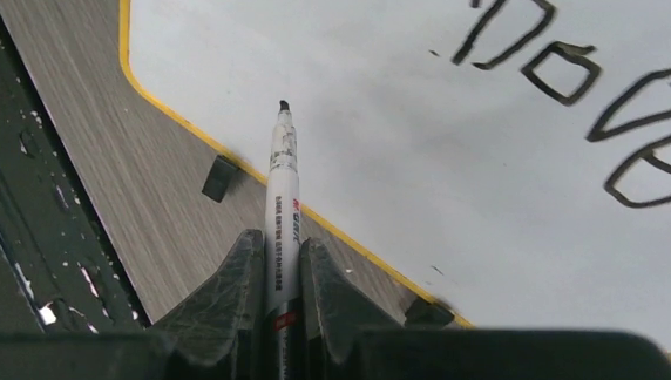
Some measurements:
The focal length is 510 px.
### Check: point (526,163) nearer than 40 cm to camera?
yes

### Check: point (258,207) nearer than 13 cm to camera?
no

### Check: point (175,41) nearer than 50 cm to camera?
yes

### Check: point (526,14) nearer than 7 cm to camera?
no

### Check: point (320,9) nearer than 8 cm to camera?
no

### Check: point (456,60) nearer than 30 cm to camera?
yes

